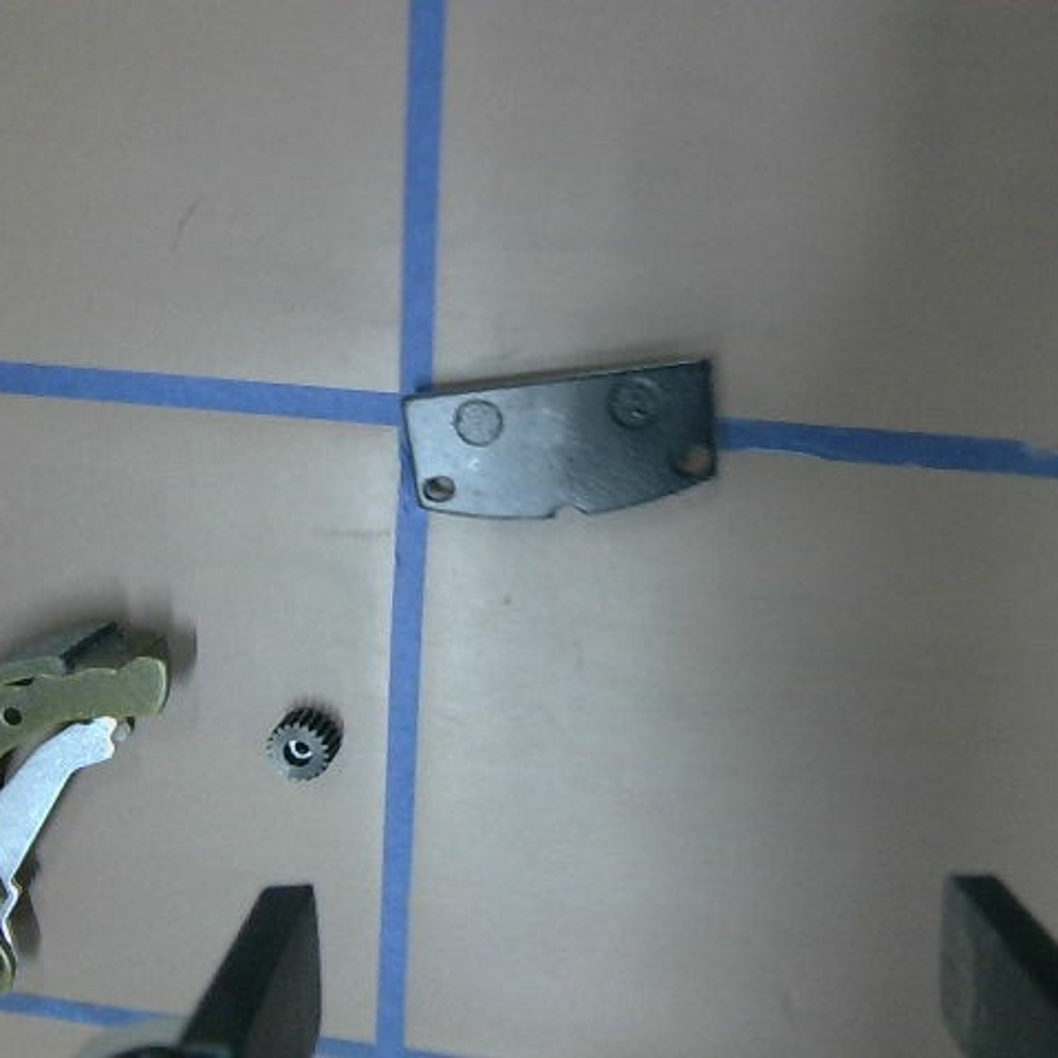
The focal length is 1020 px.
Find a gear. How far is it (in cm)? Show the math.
Position in the image: (305, 743)
Endpoints: (278, 769), (329, 718)
Size in pixels = √((329 - 278)² + (769 - 718)²) = 72 px
Physical size ≈ 2.3 cm
Depth = focal length · physical size / size in pixels = 1020 · 2.3 / 72 = 32.6 cm
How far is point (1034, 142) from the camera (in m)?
0.27
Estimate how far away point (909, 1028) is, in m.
0.35
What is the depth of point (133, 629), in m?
0.34
